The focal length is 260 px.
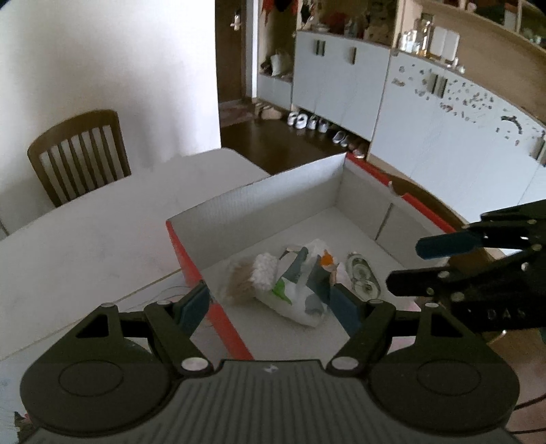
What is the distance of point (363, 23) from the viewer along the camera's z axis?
60.98 inches

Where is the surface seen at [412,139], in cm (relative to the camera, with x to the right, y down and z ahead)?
(100.3, -62.8, 153.0)

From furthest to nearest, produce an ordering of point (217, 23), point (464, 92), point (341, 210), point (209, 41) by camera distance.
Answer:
point (217, 23)
point (464, 92)
point (209, 41)
point (341, 210)

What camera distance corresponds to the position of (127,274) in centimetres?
32.5

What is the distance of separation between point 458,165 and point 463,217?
14.71 inches

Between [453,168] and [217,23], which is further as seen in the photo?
[217,23]

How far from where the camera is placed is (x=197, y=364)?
6.1 centimetres

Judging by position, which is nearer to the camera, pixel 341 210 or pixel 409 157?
pixel 341 210

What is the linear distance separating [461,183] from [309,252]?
1663 mm

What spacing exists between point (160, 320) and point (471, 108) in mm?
1772

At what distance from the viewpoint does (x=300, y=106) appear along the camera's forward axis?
2304mm

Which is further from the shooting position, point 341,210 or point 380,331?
point 341,210

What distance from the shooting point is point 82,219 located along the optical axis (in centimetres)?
39.3

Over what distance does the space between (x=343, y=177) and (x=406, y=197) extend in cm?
11.7

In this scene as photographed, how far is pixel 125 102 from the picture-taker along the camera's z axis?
0.874 metres

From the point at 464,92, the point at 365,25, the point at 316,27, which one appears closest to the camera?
the point at 464,92

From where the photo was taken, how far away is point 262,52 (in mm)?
2381

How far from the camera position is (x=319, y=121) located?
7.462 ft

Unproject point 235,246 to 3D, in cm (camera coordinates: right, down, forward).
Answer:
(-4.8, 2.4, 34.8)

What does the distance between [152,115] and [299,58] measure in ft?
5.419

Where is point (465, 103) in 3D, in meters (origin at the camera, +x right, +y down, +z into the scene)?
(1.194, -0.764, 1.082)

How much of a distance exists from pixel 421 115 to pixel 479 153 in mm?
470

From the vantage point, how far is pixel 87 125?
777 millimetres
